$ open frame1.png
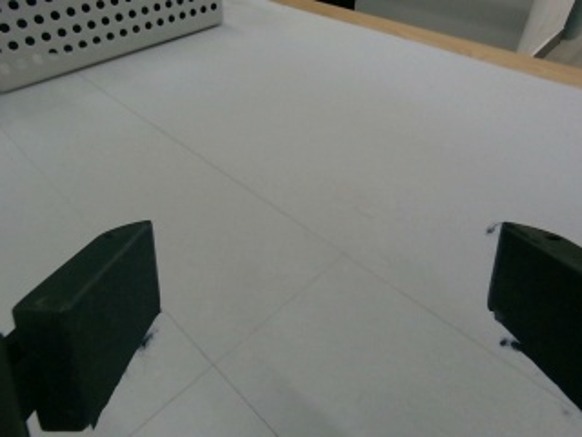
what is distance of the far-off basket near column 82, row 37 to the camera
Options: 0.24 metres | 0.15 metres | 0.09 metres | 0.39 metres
0.39 metres
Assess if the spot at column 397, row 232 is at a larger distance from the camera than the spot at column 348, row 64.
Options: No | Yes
No
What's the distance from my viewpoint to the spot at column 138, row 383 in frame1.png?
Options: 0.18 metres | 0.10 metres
0.18 metres
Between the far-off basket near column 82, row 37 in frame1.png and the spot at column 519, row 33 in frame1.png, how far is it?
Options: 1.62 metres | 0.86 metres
1.62 metres
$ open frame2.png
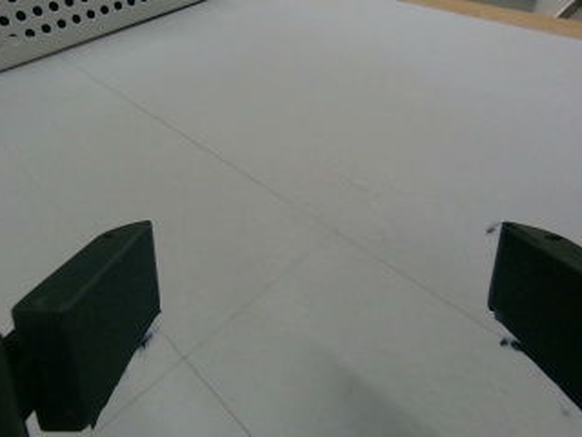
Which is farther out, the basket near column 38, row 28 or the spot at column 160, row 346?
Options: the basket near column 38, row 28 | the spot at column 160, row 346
the basket near column 38, row 28
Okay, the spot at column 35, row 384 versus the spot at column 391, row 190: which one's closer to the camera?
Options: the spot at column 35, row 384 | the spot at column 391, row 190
the spot at column 35, row 384
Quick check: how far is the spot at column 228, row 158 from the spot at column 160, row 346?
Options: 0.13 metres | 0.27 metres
0.13 metres
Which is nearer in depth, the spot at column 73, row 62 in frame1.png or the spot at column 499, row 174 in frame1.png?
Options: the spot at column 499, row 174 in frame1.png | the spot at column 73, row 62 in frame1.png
the spot at column 499, row 174 in frame1.png
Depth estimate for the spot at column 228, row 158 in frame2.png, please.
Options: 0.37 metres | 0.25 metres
0.25 metres
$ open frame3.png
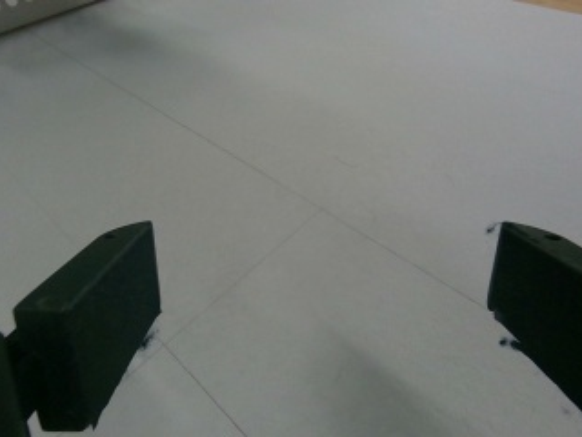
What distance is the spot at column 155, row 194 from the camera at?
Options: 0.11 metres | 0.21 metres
0.21 metres
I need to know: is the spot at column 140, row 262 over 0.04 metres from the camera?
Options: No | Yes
Yes
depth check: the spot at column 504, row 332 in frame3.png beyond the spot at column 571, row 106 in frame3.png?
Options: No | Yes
No
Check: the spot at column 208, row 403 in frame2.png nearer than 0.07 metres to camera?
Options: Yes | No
No
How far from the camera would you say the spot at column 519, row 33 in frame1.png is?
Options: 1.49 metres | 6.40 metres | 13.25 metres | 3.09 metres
1.49 metres
